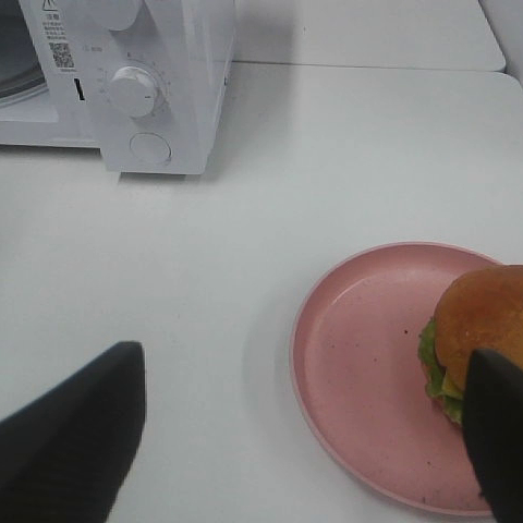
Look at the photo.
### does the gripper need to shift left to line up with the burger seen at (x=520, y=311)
no

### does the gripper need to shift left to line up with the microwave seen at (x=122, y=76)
yes

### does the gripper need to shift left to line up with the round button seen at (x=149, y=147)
yes

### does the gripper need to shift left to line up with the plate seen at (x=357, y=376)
no

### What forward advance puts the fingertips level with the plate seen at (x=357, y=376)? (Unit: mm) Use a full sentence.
Looking down the gripper's axis, the fingertips are behind the plate seen at (x=357, y=376) by 215 mm.

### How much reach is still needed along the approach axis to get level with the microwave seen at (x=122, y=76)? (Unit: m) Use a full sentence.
Looking down the gripper's axis, the fingertips are behind the microwave seen at (x=122, y=76) by 0.336 m.

